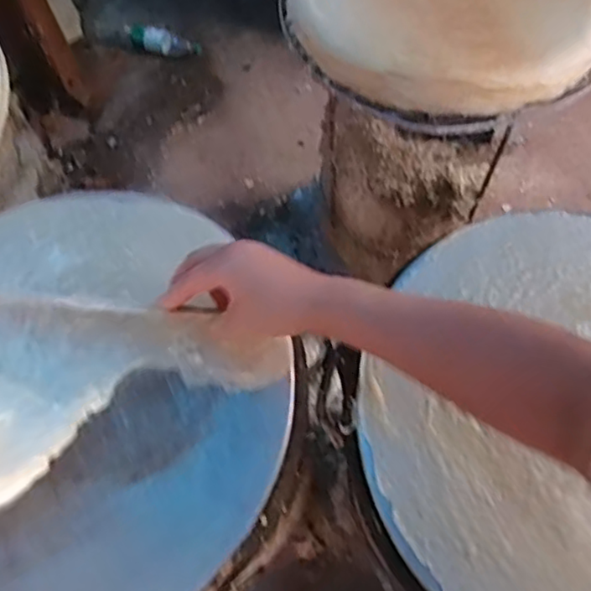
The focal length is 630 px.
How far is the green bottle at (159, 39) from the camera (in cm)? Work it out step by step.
Endpoints: (127, 35), (200, 49)
True size: about 21.0 cm
Size in the image = sqrt((200 - 127)^2 + (49 - 35)^2) = 74 px
Depth = focal length * true size / size in the image = 630 * 21.0 / 74 = 178.8 cm
